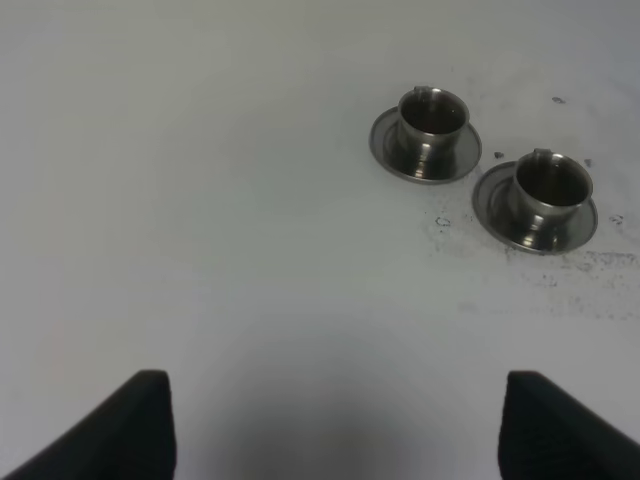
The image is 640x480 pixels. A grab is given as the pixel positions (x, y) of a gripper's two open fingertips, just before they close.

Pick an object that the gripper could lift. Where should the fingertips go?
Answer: [[375, 131], [472, 153]]

